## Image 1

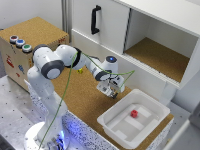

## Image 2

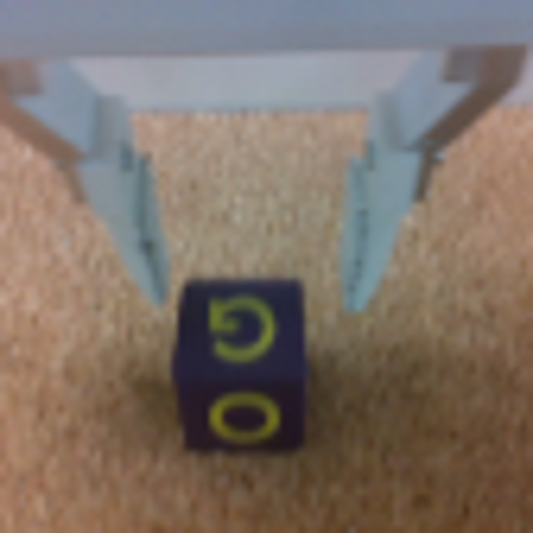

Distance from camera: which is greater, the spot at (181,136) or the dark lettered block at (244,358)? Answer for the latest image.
spot at (181,136)
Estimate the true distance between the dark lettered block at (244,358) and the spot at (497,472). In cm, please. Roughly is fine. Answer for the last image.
8
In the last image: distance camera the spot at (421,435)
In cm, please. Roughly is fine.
20
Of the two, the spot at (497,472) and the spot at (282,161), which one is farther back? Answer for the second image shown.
spot at (282,161)
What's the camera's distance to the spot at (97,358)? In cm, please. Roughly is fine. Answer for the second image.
22
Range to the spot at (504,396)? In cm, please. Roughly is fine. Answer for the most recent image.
21
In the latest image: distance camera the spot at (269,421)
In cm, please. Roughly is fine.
18
